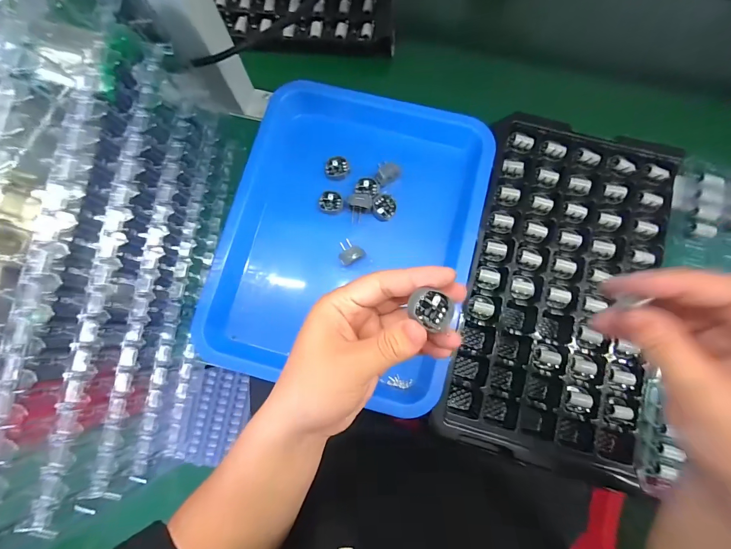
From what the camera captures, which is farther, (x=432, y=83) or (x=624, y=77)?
(x=432, y=83)

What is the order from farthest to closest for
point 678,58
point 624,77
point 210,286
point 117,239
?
1. point 624,77
2. point 678,58
3. point 210,286
4. point 117,239

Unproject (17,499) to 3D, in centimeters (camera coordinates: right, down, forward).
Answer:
(-21.4, 13.8, 21.0)

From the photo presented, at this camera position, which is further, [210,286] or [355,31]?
[355,31]

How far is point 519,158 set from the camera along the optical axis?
1.283 ft

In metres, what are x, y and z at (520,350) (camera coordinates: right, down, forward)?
(0.170, 0.083, 0.375)

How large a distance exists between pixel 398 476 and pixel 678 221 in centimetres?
43.7

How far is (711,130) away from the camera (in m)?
1.407

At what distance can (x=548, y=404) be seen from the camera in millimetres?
343

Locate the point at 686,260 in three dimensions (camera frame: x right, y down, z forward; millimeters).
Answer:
(355, -15, 379)

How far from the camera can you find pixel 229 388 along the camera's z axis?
0.354m

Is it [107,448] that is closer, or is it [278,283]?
[107,448]

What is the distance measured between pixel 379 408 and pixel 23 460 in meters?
0.260

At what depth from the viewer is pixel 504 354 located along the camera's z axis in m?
0.375

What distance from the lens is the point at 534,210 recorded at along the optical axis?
1.259 ft

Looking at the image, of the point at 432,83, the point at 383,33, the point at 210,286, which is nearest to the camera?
the point at 210,286

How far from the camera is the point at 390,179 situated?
15.23 inches

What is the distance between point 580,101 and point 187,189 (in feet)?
6.393

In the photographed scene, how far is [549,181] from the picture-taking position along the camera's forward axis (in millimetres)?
375

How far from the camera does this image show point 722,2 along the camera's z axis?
1.127m

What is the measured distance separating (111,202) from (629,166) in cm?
49.1

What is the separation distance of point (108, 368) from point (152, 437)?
9.5cm

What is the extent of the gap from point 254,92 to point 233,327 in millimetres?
297
